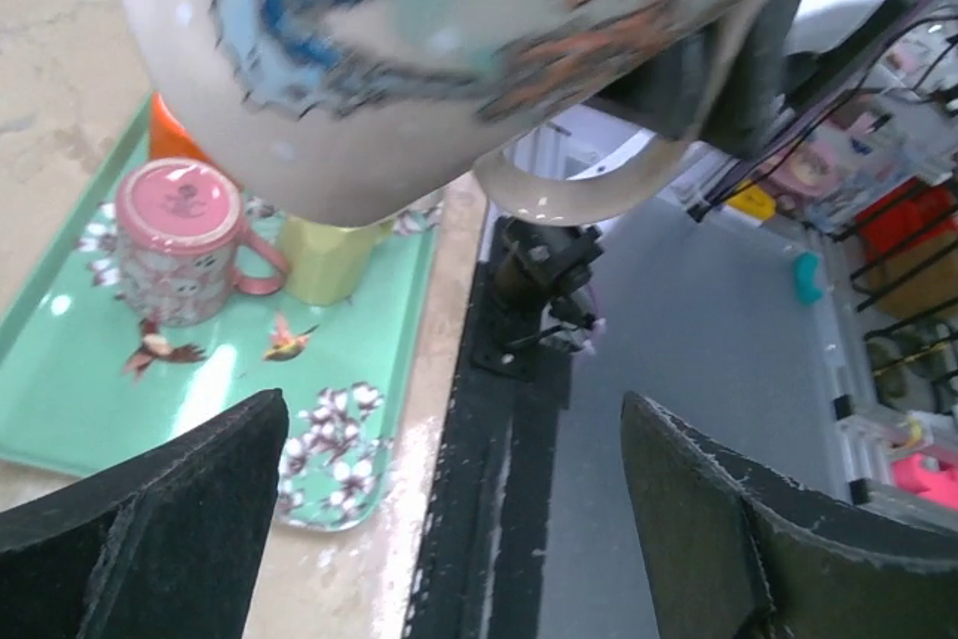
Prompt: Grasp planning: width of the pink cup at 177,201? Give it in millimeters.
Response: It measures about 98 millimeters.

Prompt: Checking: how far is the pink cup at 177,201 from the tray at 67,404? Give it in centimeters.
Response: ~17.2 centimeters

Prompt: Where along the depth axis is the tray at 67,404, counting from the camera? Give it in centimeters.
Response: 46.6 centimeters, roughly.

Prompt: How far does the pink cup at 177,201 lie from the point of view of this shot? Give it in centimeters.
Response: Approximately 45.5 centimeters.

